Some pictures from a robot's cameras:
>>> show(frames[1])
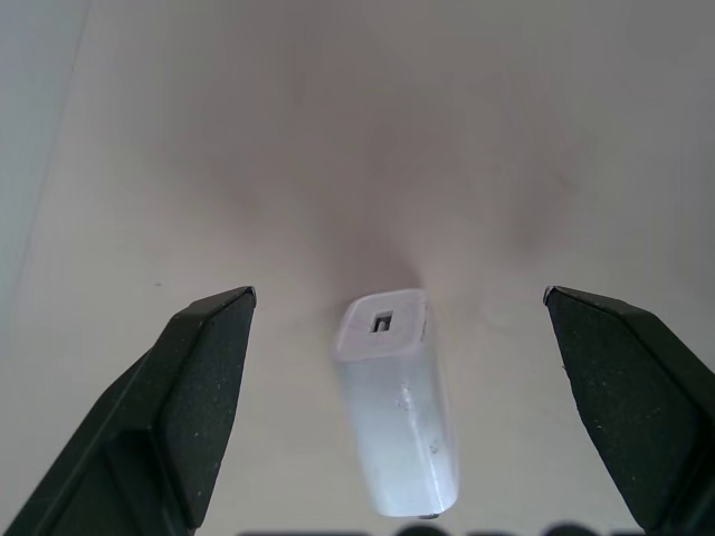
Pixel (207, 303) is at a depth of 3 inches.
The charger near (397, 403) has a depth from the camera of 4 inches.
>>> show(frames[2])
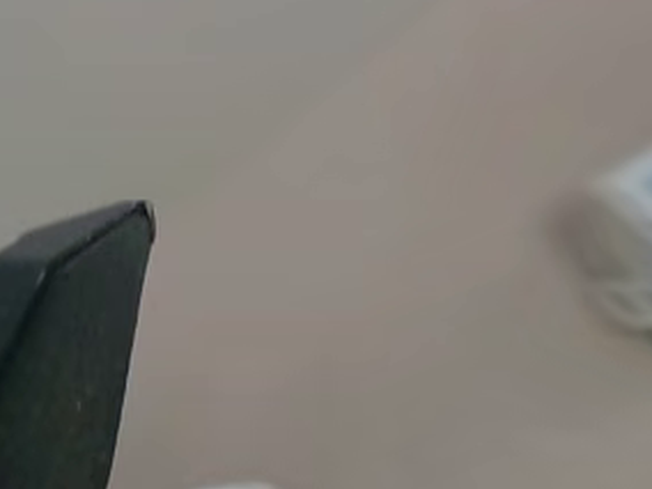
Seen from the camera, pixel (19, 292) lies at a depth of 3 inches.
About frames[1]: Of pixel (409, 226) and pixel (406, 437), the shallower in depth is pixel (406, 437).
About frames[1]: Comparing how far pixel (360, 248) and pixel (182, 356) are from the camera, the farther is pixel (360, 248).
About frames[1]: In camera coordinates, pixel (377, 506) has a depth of 5 inches.
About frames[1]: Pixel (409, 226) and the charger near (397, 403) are 2 inches apart.
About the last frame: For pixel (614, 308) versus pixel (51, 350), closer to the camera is pixel (51, 350).
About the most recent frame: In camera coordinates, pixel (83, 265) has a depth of 3 inches.
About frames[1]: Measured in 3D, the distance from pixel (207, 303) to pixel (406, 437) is 2 inches.
